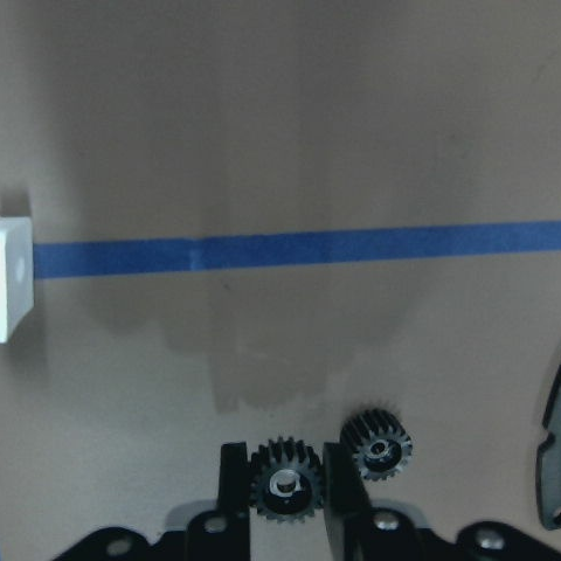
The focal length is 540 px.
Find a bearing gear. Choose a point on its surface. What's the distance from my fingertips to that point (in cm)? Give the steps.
Where the fingertips would meet: pixel (284, 476), depth ≈ 16.0 cm
Bearing gear: pixel (288, 479), depth ≈ 16.3 cm
Forward = object depth − fingertip depth = 16.3 − 16.0 = 0.3 cm
Right of the fingertips ≈ 0.1 cm
Down from the fingertips ≈ 0.2 cm
Total distance = √(forward² + right² + down²) = √(0.3² + 0.1² + 0.2²) = 0.4 cm
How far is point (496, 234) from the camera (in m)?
0.17
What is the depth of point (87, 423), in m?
0.16
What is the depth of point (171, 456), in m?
0.17
